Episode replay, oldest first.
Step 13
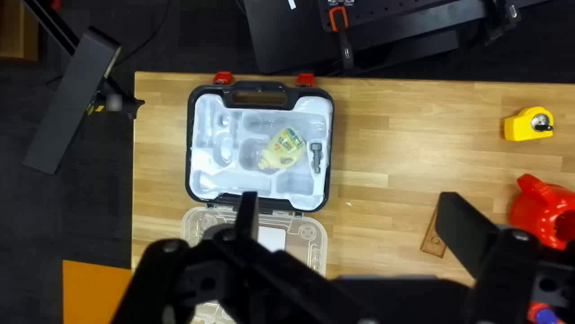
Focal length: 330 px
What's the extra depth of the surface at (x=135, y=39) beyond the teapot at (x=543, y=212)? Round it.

104 centimetres

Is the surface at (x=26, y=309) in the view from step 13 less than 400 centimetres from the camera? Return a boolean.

True

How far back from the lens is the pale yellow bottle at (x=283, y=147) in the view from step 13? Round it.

60 centimetres

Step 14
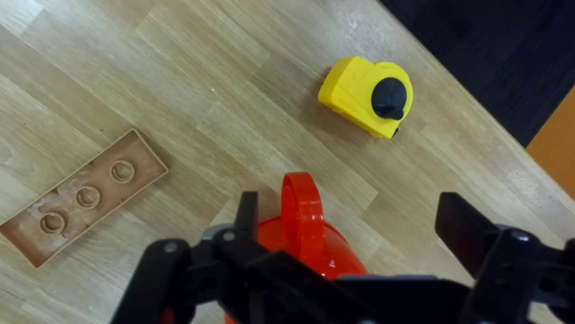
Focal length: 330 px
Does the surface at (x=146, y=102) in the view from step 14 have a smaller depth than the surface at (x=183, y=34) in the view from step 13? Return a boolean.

True

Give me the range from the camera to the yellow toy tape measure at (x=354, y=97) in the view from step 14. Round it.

24 centimetres

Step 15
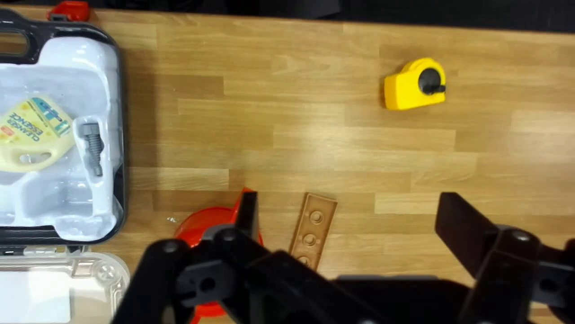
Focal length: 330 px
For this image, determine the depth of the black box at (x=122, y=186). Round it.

36 centimetres

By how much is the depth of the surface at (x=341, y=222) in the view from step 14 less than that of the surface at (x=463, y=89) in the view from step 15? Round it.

13 centimetres

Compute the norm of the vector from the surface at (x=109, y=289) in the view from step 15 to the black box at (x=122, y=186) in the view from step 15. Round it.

15 centimetres

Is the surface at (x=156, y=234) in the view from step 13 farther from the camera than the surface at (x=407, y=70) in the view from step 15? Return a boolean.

True

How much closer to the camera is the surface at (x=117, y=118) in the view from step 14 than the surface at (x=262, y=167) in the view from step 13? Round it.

36 centimetres

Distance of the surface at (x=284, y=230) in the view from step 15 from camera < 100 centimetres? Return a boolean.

True

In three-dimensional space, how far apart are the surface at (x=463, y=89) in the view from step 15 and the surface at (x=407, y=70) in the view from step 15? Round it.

9 centimetres

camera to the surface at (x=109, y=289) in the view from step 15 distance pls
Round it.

41 centimetres

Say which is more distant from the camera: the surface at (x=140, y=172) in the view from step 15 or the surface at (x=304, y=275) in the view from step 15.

The surface at (x=140, y=172) in the view from step 15

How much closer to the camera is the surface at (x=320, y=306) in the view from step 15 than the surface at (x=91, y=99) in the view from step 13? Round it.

31 centimetres

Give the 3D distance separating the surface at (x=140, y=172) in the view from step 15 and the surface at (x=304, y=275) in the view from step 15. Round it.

36 centimetres

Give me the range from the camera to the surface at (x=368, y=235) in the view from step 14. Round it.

29 centimetres

